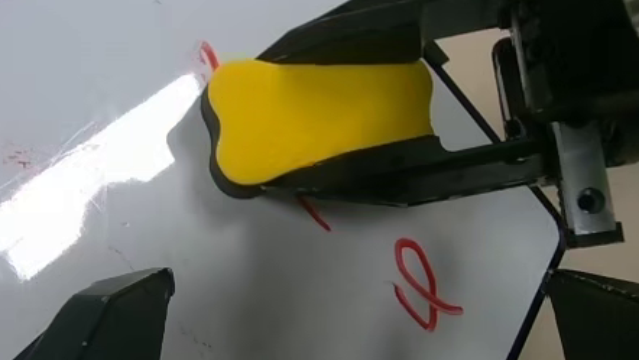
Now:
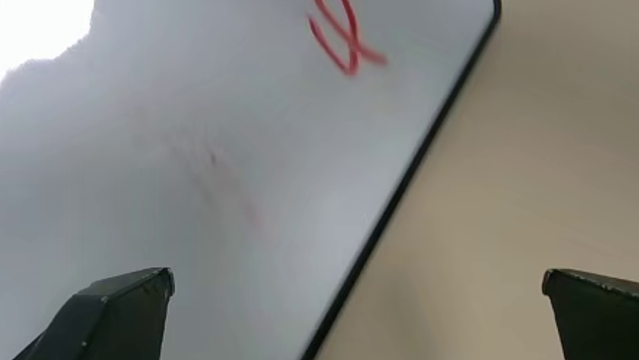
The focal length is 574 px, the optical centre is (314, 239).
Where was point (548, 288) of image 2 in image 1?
on the gripper
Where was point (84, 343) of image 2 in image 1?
on the gripper
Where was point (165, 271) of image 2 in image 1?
on the gripper
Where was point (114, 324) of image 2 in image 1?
on the gripper
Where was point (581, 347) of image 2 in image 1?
on the gripper
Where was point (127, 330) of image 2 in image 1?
on the gripper
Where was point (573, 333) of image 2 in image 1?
on the gripper
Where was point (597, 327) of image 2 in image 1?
on the gripper
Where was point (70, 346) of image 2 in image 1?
on the gripper
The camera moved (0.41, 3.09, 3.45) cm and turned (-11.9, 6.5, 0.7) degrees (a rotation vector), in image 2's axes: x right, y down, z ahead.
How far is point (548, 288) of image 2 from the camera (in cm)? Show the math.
Same point in image 1: it moves with the camera, so can't triangulate
Estimated depth ≈ 10.9 cm
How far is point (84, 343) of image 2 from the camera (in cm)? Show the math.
Same point in image 1: it moves with the camera, so can't triangulate
Estimated depth ≈ 6.8 cm
